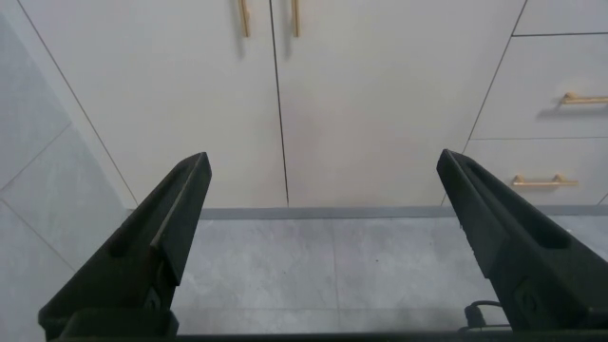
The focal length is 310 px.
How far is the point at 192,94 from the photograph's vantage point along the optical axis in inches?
23.83

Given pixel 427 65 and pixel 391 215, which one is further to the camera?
pixel 391 215

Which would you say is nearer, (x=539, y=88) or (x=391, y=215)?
(x=539, y=88)

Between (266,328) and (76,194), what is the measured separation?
1.717ft

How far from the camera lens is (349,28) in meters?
0.52

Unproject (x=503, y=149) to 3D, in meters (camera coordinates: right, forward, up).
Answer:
(0.478, 0.723, 0.060)

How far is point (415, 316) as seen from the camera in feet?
2.49

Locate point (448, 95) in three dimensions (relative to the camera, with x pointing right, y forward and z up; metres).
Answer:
(0.295, 0.617, 0.160)

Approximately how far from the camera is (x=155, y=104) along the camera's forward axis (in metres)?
0.62

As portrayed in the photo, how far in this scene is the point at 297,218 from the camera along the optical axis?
96.3cm

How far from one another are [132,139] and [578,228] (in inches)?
48.26

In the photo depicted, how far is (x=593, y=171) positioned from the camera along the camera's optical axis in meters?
0.78

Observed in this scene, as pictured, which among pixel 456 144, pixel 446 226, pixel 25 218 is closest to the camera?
pixel 25 218

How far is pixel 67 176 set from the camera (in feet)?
2.04

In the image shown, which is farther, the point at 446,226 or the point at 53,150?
the point at 446,226

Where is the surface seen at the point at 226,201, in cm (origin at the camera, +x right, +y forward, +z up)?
(-20.5, 83.4, -7.3)

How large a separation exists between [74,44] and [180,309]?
628mm

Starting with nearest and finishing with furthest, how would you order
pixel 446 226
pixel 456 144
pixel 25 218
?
pixel 25 218
pixel 456 144
pixel 446 226

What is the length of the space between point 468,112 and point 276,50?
1.377 ft

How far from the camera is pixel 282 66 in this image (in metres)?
0.57

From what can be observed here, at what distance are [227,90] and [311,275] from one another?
1.729ft

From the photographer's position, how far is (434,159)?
74.0 cm

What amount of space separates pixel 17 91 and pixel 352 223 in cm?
82.9
